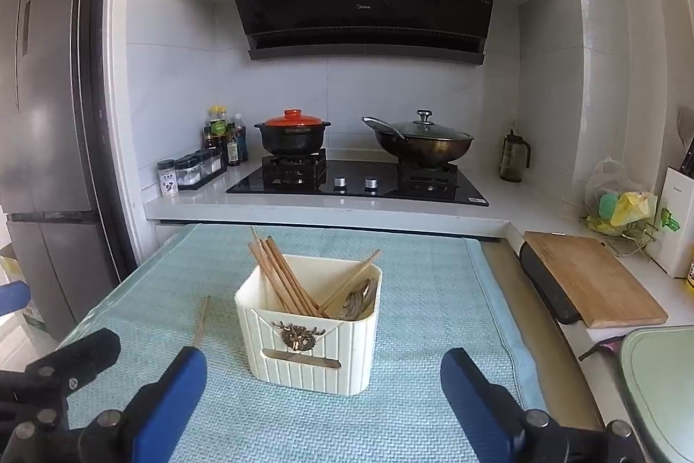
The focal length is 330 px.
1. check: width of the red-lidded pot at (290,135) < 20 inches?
Yes.
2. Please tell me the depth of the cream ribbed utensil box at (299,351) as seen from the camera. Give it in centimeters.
36.1 centimeters.
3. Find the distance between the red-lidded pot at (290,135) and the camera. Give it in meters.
0.960 meters.
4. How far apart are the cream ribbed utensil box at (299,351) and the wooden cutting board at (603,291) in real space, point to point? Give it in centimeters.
50.8 centimeters.
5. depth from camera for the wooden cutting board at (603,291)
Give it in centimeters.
40.8 centimeters.
